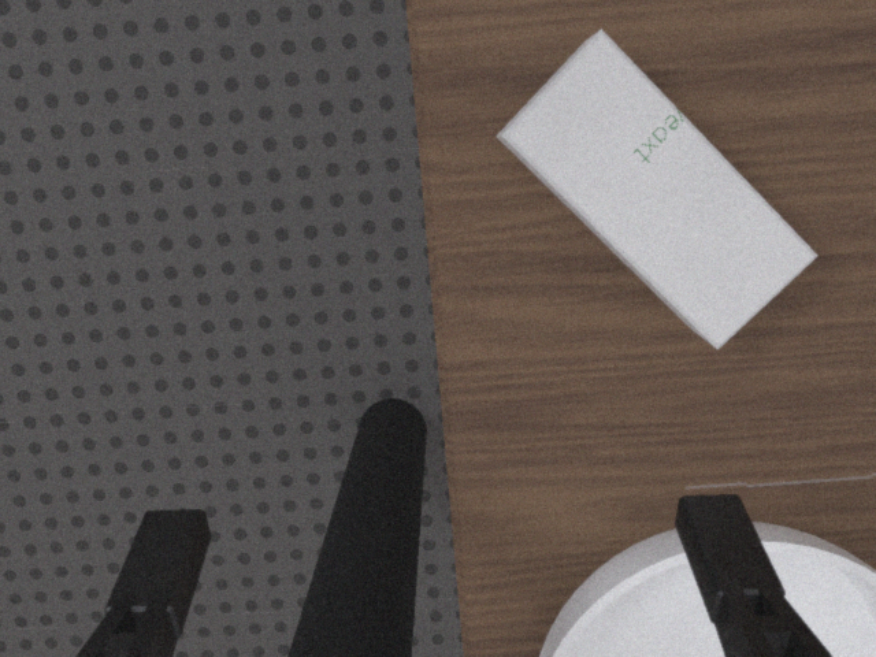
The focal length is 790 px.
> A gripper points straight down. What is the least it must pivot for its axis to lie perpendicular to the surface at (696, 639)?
approximately 0 degrees
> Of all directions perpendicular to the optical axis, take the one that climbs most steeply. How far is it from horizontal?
approximately 13 degrees
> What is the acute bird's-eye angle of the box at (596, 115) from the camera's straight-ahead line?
approximately 49 degrees
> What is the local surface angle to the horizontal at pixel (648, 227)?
approximately 0 degrees
